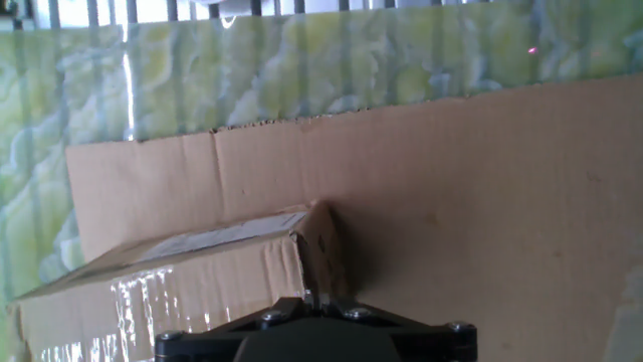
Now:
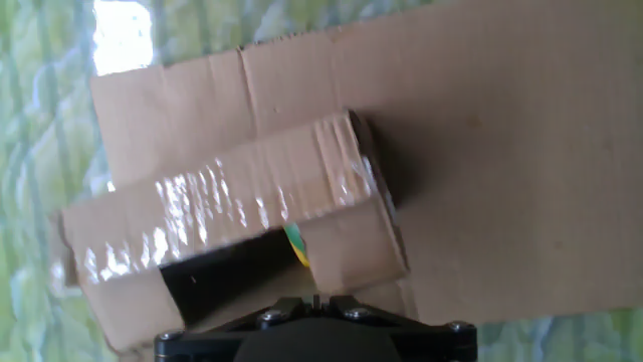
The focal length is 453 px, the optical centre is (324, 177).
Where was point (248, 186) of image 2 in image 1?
[194, 302]
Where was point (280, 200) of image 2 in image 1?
hidden
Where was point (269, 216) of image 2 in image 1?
hidden
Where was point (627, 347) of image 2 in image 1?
out of view
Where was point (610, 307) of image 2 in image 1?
out of view
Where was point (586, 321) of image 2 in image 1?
out of view
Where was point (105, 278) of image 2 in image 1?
out of view
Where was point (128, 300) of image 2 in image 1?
out of view
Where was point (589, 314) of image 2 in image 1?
out of view
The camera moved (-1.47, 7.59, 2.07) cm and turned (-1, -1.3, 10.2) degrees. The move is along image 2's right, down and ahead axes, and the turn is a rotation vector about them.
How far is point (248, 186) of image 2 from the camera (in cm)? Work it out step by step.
Same point in image 1: (194, 302)
Lens distortion: small
With the camera's turn undone = (194, 302) rotated by (1, 1.3, -10.2) degrees = (229, 313)
Disparity in y = 313 - 186 = 127 px
Pixels from centre = 313 - 177 = 136 px
Depth = (focal length × move down - pixels from centre × move ahead) / disparity = (453 × 7.59 - 136 × 2.07) / 127 = (3438.27 - 281.52) / 127 = 3156.75 / 127 = 24.9 cm
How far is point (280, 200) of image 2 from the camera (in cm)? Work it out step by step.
Same point in image 1: hidden, so can't triangulate
Depth ≈ 24.3 cm
